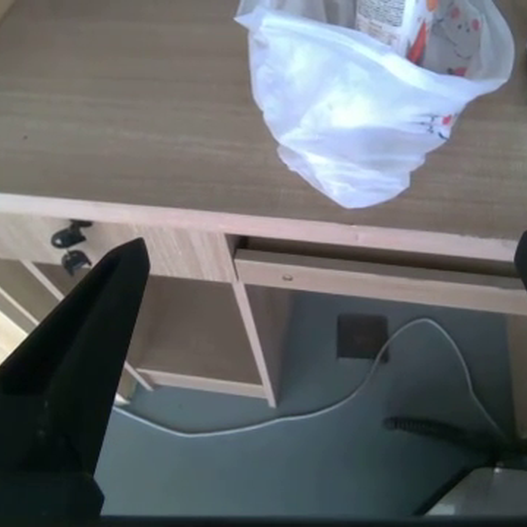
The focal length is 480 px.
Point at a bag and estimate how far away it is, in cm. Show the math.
Location: (362, 110)
Endpoints: (374, 38), (374, 204)
Apparent size = 204 - 38 = 166 px
Real size ≈ 11.8 cm
Distance from the camera = focal length · real size / apparent size = 480 · 11.8 / 166 = 34.1 cm
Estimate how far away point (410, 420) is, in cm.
102.9
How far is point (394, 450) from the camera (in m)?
1.003
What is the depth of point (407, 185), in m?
0.385
